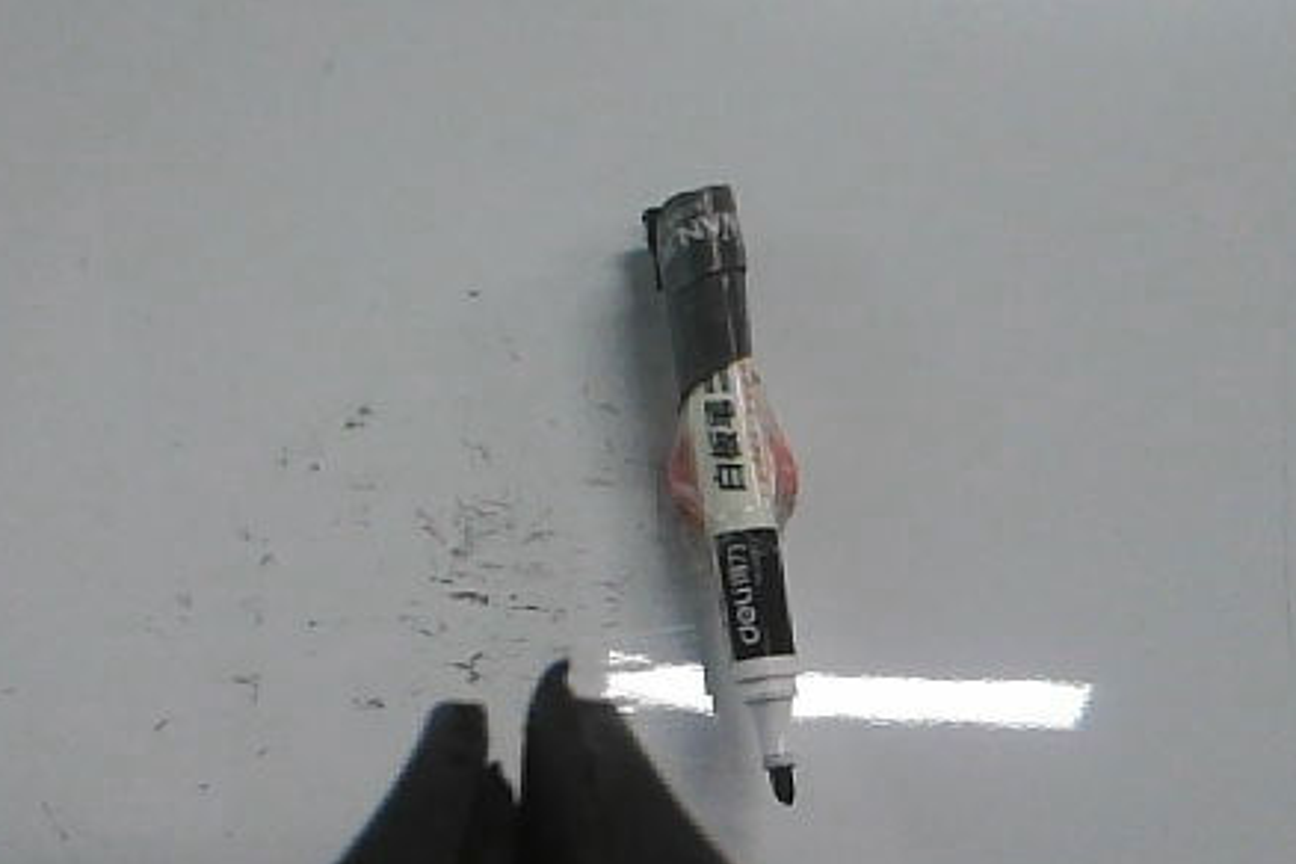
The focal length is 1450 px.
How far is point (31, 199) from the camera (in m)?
0.352
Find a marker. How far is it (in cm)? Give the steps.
Position in the image: (729, 466)
Edge pixels: (668, 202), (789, 721)
Size in the image = sqrt((789 - 668)^2 + (721 - 202)^2) = 533 px
Real size: about 11.9 cm
Depth = focal length * real size / size in the image = 1450 * 11.9 / 533 = 32.4 cm
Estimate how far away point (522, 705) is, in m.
0.332
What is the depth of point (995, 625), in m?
0.338
